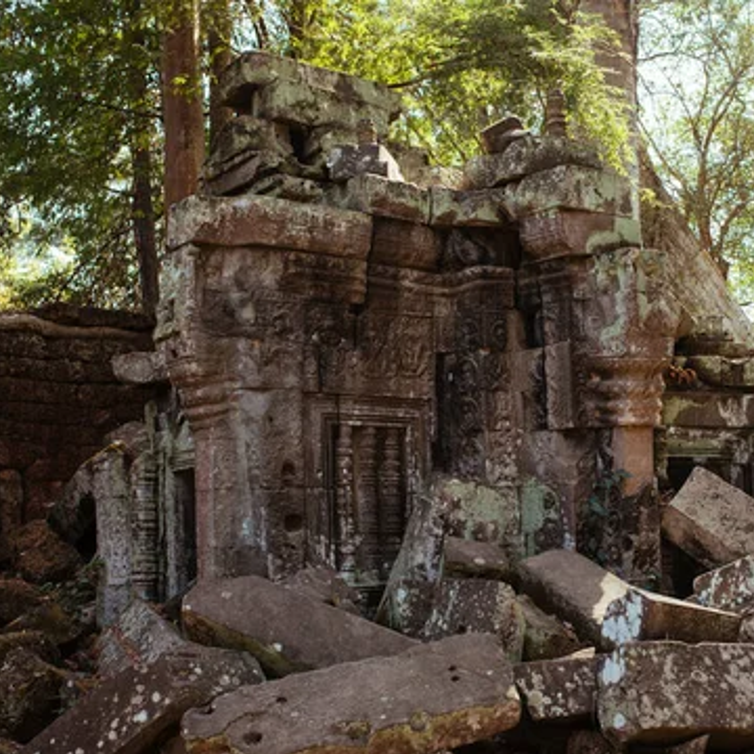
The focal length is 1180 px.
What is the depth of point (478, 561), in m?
5.36
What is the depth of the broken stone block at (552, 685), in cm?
429.3
